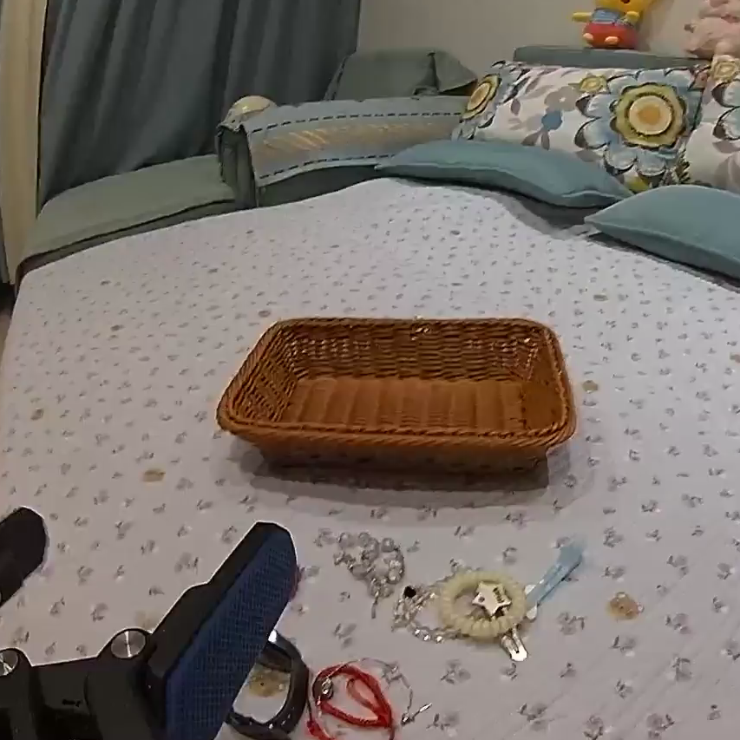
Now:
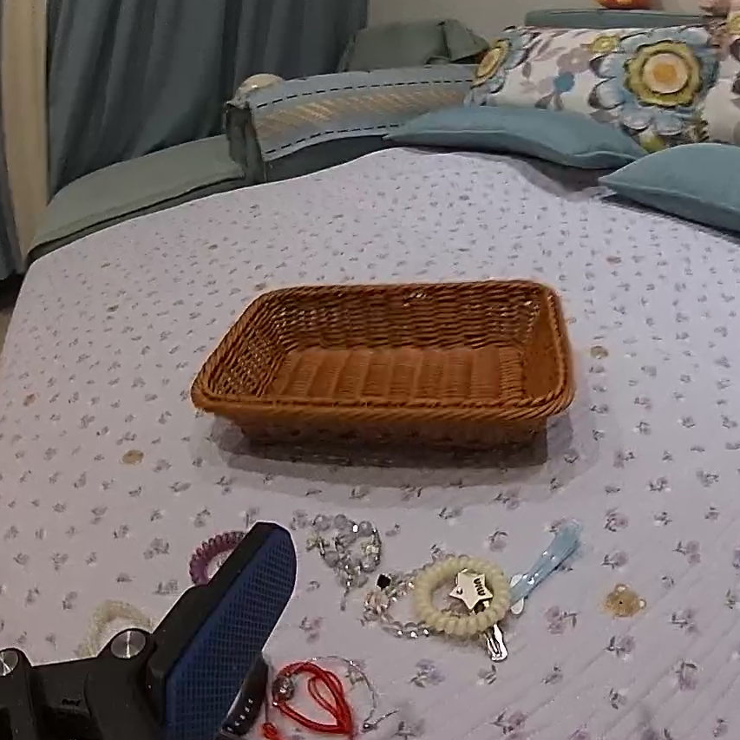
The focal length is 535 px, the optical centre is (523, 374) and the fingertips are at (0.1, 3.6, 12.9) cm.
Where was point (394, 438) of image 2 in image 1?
[410, 463]
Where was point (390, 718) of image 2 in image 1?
[426, 712]
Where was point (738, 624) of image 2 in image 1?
[725, 625]
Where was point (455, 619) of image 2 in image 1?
[478, 624]
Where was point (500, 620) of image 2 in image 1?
[518, 624]
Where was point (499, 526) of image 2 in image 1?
[509, 542]
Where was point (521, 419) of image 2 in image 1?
[529, 448]
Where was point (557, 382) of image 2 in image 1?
[560, 415]
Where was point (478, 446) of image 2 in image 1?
[487, 471]
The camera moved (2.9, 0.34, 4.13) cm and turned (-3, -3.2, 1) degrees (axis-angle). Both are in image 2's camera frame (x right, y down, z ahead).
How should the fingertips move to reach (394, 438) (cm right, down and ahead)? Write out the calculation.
Same point in image 1: (410, 463)
Lens distortion: small
With the camera's turn undone = (410, 463) rotated by (3, 3.2, -1) degrees = (443, 435)
Parallax in x = 443 - 394 = 49 px
Pixels from centre = 443 - 523 = -80 px
Depth = (focal length * move right - pixels from centre * move ahead) / parallax = (535 * 2.9 - (-80) * 4.13) / 49 = (1551.5 - (-330.4)) / 49 = 1881.9 / 49 = 38.4 cm
Right of the camera: about -9.5 cm
Down from the camera: about 4.7 cm
Offset = (right, down, depth) - fingertips = (-9.5, 4.7, 38.4) - (0.1, 3.6, 12.9) = (-9.6, 1.1, 25.5) cm
Is that point where the fingertips would close? no
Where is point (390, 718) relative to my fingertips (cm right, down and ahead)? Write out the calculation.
Same point in image 1: (426, 712)
Lens distortion: too large to triangulate
Depth: about 21.4 cm
Right of the camera: about -6.4 cm
Down from the camera: about 16.7 cm
Offset = (right, down, depth) - fingertips = (-6.4, 16.7, 21.4) - (0.1, 3.6, 12.9) = (-6.5, 13.1, 8.5) cm
Is that point where the fingertips would close? no
